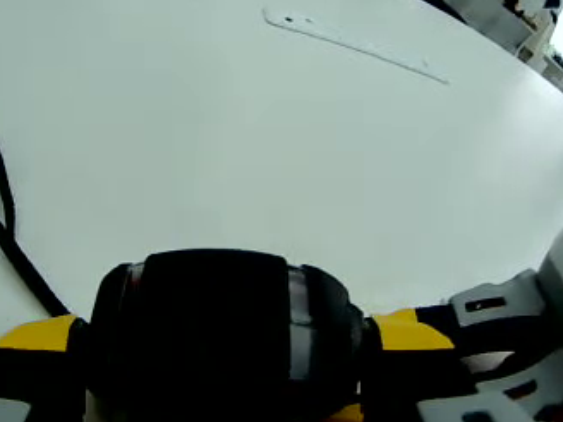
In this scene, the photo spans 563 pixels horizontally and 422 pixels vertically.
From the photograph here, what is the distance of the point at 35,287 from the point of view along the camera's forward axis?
0.416 ft

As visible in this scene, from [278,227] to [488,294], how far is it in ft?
0.41

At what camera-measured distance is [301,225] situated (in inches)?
8.46

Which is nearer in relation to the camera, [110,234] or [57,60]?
[110,234]

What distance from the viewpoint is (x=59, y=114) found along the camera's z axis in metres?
0.19

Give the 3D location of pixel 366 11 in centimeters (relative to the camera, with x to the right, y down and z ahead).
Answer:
(16.1, -34.7, 56.2)

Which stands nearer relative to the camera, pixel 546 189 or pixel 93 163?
pixel 93 163

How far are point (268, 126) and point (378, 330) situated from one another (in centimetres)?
18.8

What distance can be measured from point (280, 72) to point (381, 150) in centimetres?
11.5

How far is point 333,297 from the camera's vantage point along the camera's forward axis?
0.308 feet

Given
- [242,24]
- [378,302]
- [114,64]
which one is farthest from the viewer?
[242,24]

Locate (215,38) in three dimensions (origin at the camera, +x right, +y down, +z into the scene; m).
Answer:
(-0.061, -0.163, 0.312)

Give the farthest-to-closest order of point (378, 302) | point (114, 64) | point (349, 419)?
point (114, 64) → point (378, 302) → point (349, 419)

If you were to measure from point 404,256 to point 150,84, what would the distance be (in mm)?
215

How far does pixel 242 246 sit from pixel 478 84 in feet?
1.91

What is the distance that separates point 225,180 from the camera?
0.21 meters

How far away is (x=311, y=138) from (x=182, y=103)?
0.324ft

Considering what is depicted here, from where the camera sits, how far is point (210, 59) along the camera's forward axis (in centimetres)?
28.6

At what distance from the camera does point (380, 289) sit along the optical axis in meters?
0.21

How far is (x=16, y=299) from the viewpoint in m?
0.12

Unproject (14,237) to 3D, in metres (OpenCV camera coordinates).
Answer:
(-0.123, 0.017, 0.136)

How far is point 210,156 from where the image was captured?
0.22m
